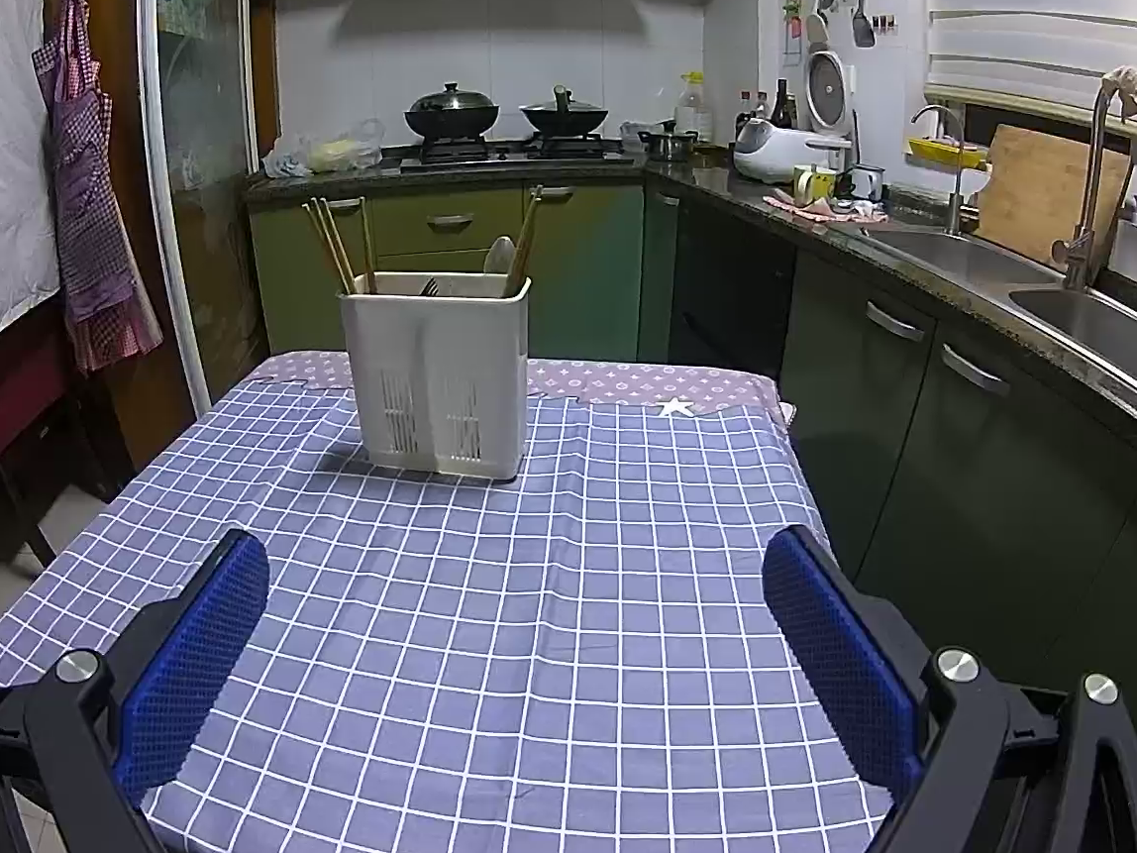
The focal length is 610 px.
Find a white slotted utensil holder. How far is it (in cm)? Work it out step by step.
Pixel: (440, 375)
Opposite edges: (431, 471), (436, 273)
Size in the image = √((436 − 431)² + (471 − 273)²) = 198 px
Physical size ≈ 16.4 cm
Depth = focal length × physical size / size in the image = 610 × 16.4 / 198 = 50.5 cm
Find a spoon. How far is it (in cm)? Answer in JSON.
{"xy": [501, 257], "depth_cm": 48.0}
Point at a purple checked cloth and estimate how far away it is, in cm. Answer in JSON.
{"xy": [514, 608], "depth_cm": 36.9}
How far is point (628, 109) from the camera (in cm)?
227.0
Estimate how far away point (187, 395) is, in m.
1.42
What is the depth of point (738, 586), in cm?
37.1
